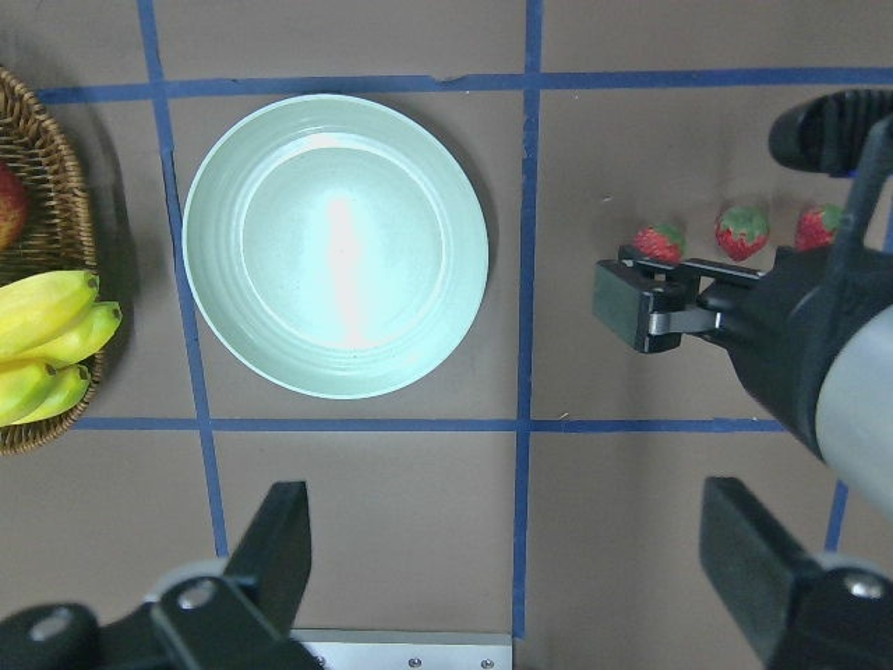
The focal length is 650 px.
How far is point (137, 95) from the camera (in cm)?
41.8
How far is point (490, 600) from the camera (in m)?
0.531
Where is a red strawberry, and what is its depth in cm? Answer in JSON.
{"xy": [743, 226], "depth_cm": 40.4}
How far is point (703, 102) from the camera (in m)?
0.408
